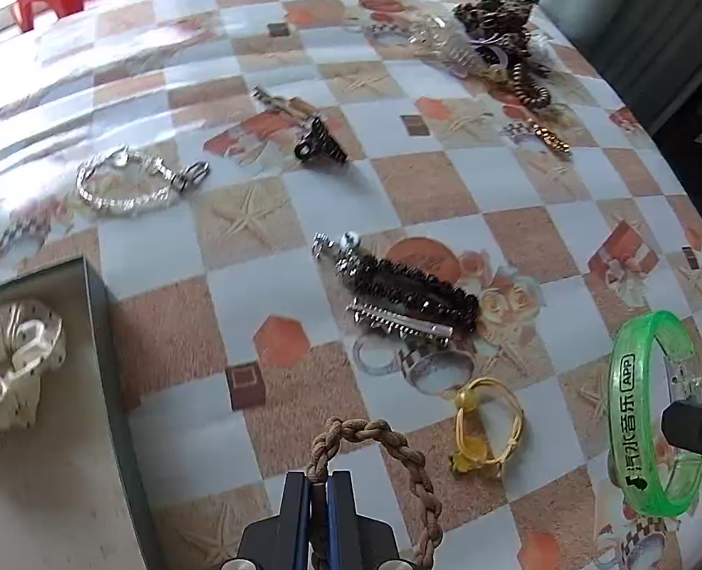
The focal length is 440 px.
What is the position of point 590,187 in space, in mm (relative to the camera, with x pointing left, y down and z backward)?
(-221, -100, -361)

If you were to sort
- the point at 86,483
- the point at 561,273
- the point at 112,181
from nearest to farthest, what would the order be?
the point at 86,483, the point at 112,181, the point at 561,273

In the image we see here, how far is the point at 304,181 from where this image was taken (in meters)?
0.302

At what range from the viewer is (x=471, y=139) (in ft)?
1.160

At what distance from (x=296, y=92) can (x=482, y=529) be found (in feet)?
1.151

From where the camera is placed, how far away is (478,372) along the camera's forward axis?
0.850ft

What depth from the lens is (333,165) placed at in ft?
1.027

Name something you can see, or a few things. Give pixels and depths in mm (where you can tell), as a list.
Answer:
- yellow hair tie [486, 430]
- grey tray [117, 399]: 206 mm
- clear bead bracelet [126, 181]
- brown braided bracelet [403, 455]

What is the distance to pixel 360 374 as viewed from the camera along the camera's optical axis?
0.807 feet

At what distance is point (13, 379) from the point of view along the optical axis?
176 millimetres

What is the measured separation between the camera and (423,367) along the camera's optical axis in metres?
0.254

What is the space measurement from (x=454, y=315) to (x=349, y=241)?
0.079 metres

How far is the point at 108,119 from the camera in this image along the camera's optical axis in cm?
31.0

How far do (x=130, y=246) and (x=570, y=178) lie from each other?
0.363 meters

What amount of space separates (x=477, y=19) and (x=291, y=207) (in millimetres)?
333

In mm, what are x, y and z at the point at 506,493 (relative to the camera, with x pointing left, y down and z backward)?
(-95, 119, -228)

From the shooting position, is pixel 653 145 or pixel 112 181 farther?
pixel 653 145
